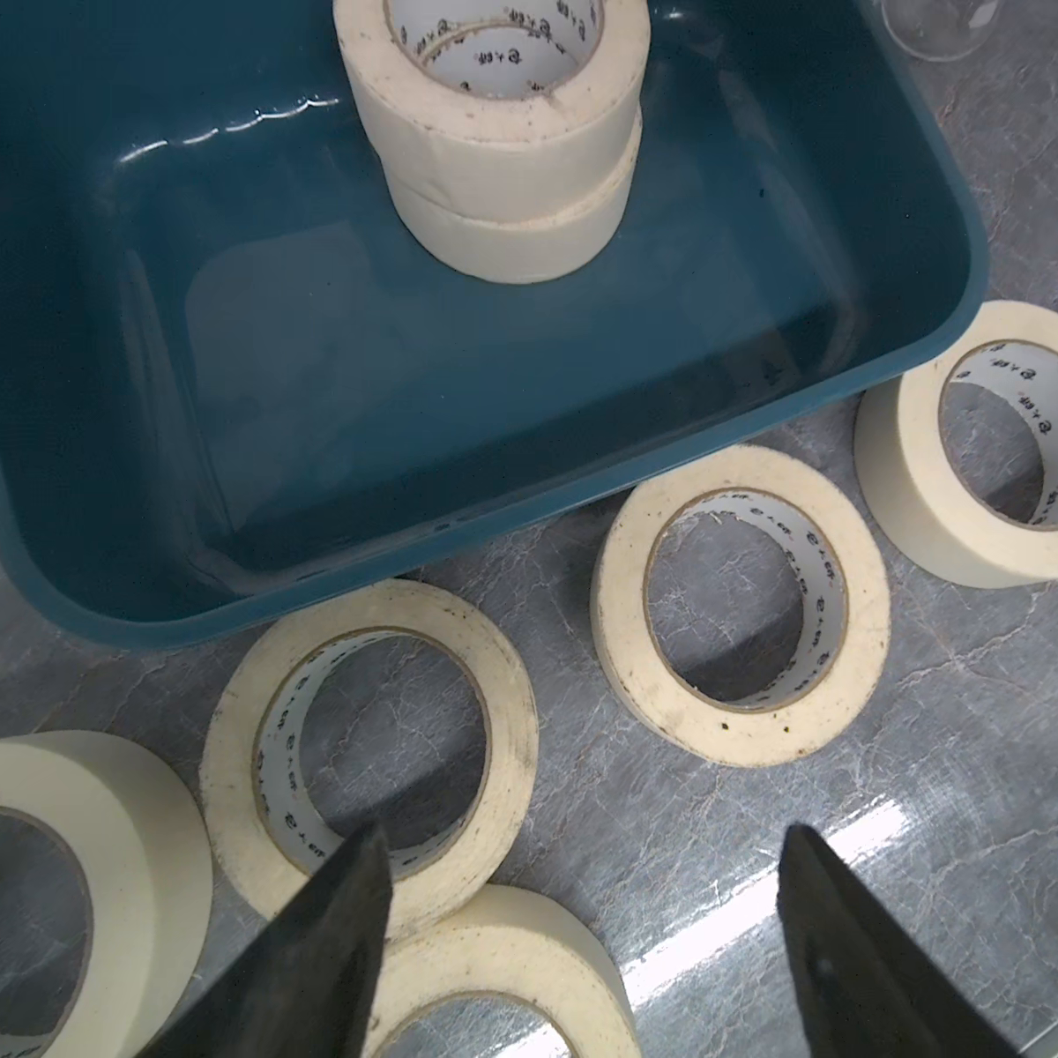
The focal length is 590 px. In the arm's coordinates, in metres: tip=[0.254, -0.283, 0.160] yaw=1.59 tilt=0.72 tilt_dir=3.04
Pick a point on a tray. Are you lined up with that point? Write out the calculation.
Tray: pixel (266, 409)
Spot straight below the gripper: (539, 751)
Gap right in the picture ≈ -0.120 m
Gap up in the picture ≈ 0.133 m
Picture right, in the arm's axes = (cos(yaw), sin(yaw)) = (cos(1.59), sin(1.59)) = (-0.019, 1.000)
Picture up, in the arm's axes = (-sin(yaw), cos(yaw)) = (-1.000, -0.019)
Move = gap right × picture right + gap up × picture up = -0.120 × (-0.019, 1.000) + 0.133 × (-1.000, -0.019) = (-0.131, -0.123) m
Goal = tip + move = (0.254, -0.283) + (-0.131, -0.123) = (0.123, -0.406) m
Distance to move = √((-0.131)² + (-0.123)²) = 0.180 m
Lined up (within 0.02 m)? 0.180 ≥ 0.02, so no
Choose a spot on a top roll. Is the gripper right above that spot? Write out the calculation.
Top roll: pixel (502, 160)
Spot straight below the gripper: (539, 751)
Gap right in the picture ≈ -0.019 m
Gap up in the picture ≈ 0.195 m
Picture right, in the arm's axes = (cos(yaw), sin(yaw)) = (cos(1.59), sin(1.59)) = (-0.019, 1.000)
Picture up, in the arm's axes = (-sin(yaw), cos(yaw)) = (-1.000, -0.019)
Move = gap right × picture right + gap up × picture up = -0.019 × (-0.019, 1.000) + 0.195 × (-1.000, -0.019) = (-0.195, -0.023) m
Goal = tip + move = (0.254, -0.283) + (-0.195, -0.023) = (0.059, -0.306) m
Distance to move = √((-0.195)² + (-0.023)²) = 0.196 m
Lined up (within 0.02 m)? 0.196 ≥ 0.02, so no
